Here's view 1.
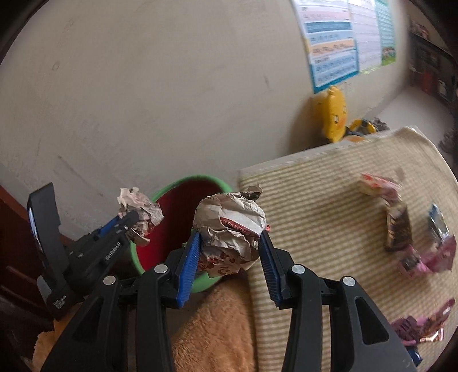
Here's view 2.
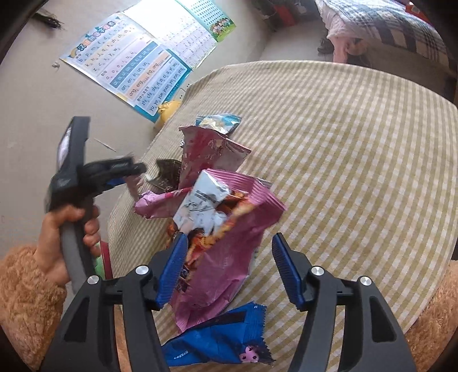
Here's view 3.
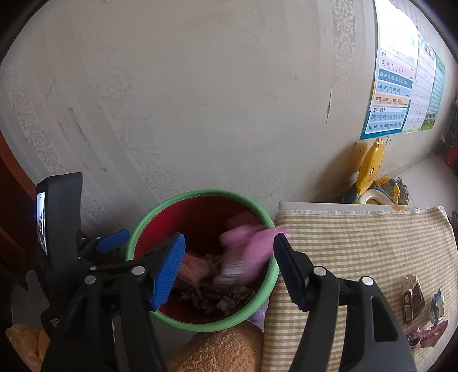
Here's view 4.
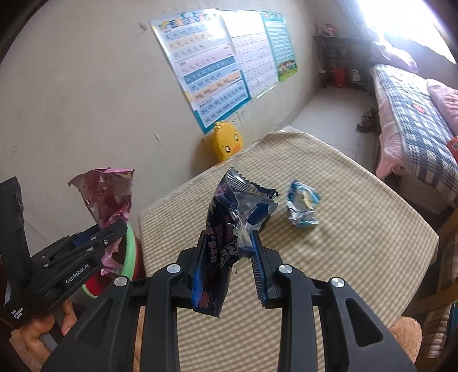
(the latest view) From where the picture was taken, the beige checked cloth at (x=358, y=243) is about nine inches away.
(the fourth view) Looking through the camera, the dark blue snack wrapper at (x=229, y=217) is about four inches away.
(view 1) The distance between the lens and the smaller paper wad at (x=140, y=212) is nine inches.
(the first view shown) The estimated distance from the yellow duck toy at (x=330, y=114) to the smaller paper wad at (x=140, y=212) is twenty-six inches.
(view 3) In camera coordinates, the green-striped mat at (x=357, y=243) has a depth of nine inches.
